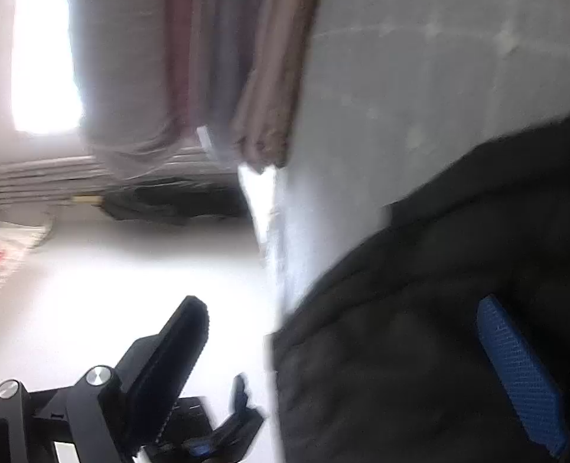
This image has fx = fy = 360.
measured depth of point (239, 345)	1.64 metres
depth margin point (110, 253) over point (85, 333)	0.56 metres
shallower of point (246, 281) and point (216, 218)	point (246, 281)
